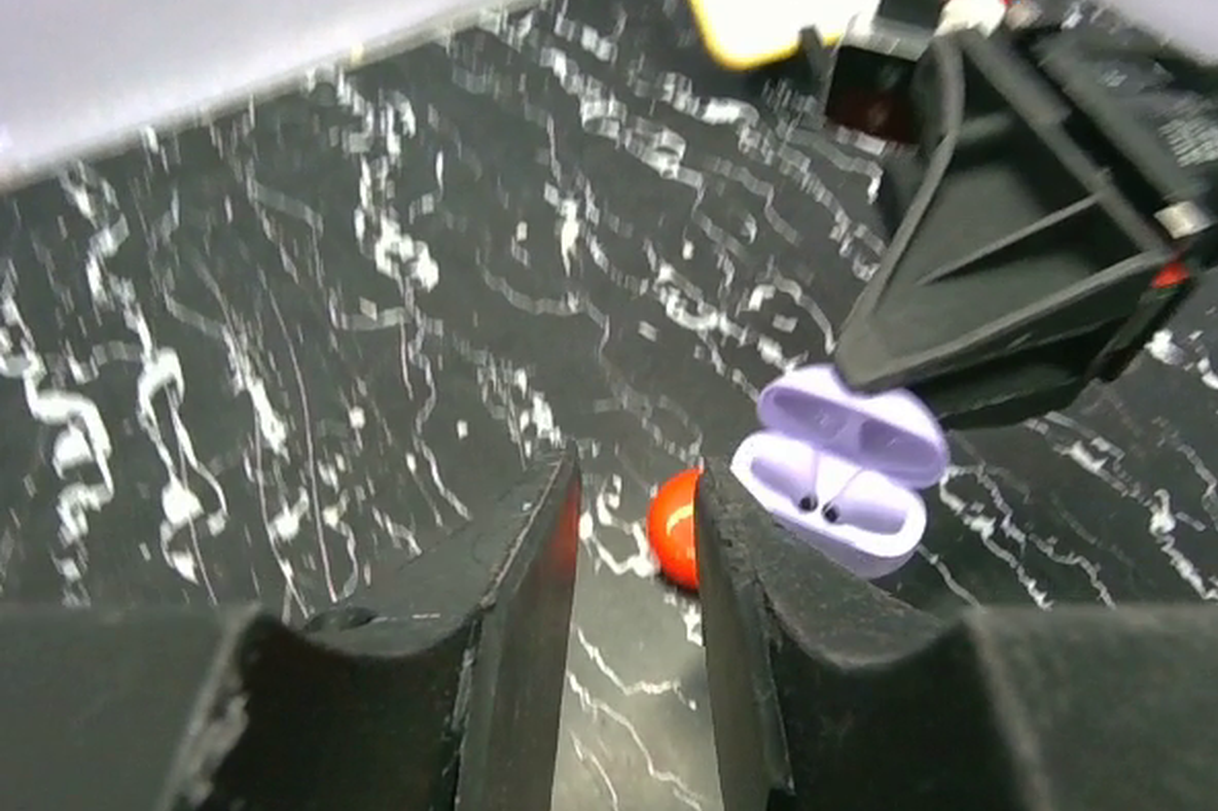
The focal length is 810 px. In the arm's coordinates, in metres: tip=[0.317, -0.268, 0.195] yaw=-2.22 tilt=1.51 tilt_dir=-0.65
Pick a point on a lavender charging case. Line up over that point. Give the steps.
Lavender charging case: at (838, 464)
Going straight down, the gripper lands at: (614, 718)
Offset right in the image ≈ 0.051 m
Offset up in the image ≈ 0.026 m
Image right, in the arm's axes = (cos(yaw), sin(yaw)) = (cos(-2.22), sin(-2.22)) = (-0.605, -0.797)
Image up, in the arm's axes = (-sin(yaw), cos(yaw)) = (0.797, -0.605)
Move = offset right × image right + offset up × image up = 0.051 × (-0.605, -0.797) + 0.026 × (0.797, -0.605) = (-0.010, -0.056) m
New position = tip + move = (0.317, -0.268) + (-0.010, -0.056) = (0.307, -0.324) m
Length of the move = √((-0.010)² + (-0.056)²) = 0.057 m
Lined up before moving (within 0.02 m)? 0.057 ≥ 0.02, so no
